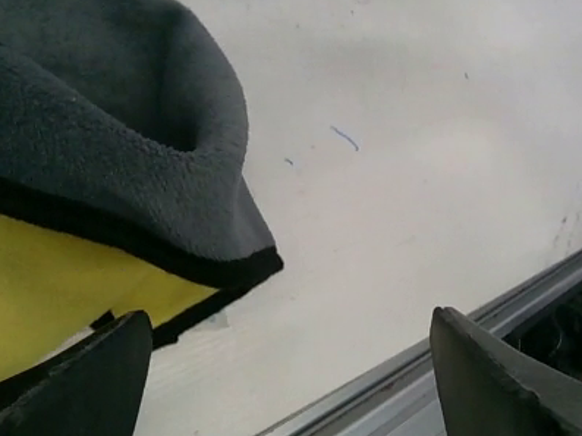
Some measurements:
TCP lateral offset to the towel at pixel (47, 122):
left 6.6 cm
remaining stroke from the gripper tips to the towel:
4.4 cm
